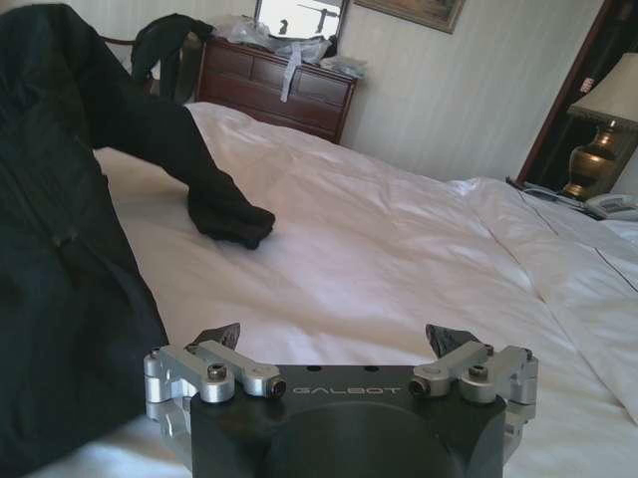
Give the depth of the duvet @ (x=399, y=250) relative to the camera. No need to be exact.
~28 in

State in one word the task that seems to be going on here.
Folding

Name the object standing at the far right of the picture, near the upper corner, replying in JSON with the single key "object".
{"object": "lamp"}

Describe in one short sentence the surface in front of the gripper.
It is a bed with white bedding.

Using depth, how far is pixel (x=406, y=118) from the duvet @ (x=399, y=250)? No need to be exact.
~115 in

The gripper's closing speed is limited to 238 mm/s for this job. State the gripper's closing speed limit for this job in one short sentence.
The gripper's closing speed limit is 238 mm/s.

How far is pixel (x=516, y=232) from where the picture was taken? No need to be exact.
~37 in

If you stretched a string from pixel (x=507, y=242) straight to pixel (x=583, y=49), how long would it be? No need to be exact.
~116 in

